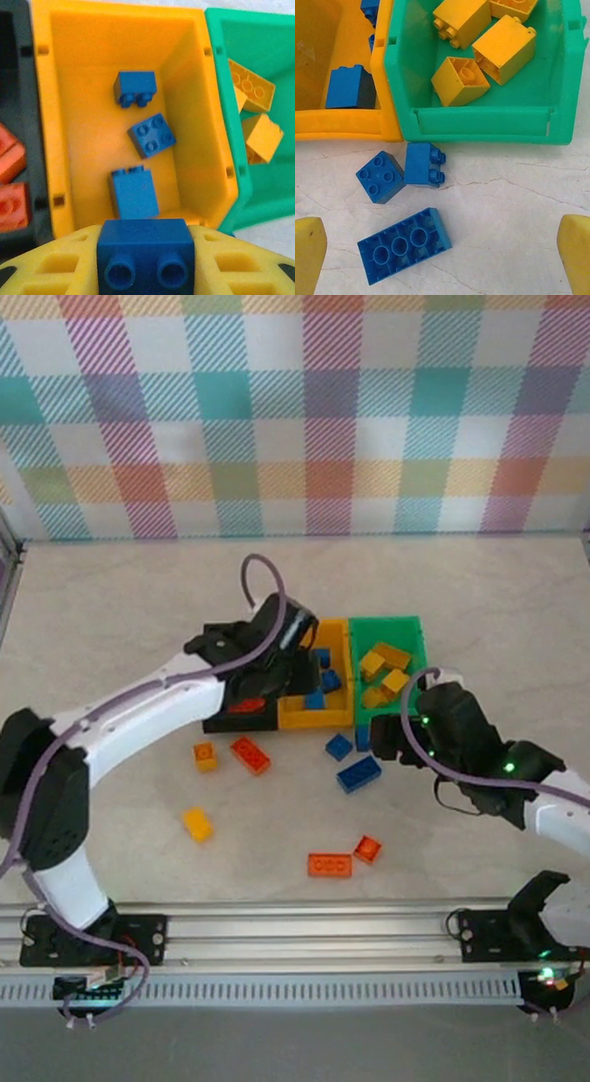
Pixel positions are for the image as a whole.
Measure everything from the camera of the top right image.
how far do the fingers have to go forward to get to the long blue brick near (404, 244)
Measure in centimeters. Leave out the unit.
8

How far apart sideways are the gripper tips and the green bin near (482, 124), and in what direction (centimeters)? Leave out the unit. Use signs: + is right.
3

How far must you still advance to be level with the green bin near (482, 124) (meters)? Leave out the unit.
0.11

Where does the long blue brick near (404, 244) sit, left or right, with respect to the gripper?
left

